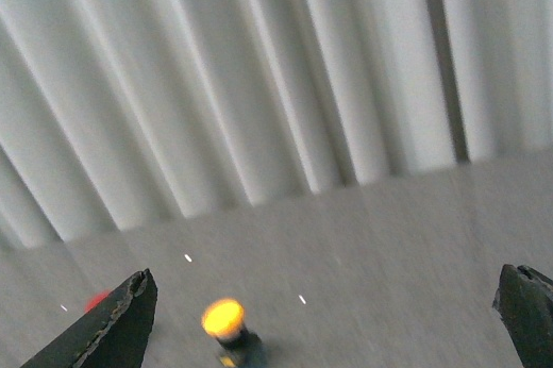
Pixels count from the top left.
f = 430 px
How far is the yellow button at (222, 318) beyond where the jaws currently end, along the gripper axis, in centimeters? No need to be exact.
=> 19 cm along the approach axis.
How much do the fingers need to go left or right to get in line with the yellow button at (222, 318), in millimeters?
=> Looks like 59 mm to the left.
